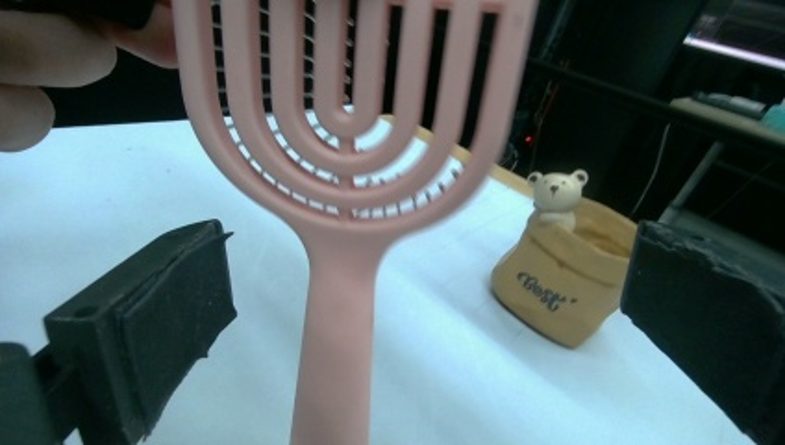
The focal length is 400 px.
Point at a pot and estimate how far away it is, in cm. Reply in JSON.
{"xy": [563, 286], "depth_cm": 24.8}
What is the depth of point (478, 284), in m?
0.305
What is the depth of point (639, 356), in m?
0.276
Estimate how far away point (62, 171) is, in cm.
30.9
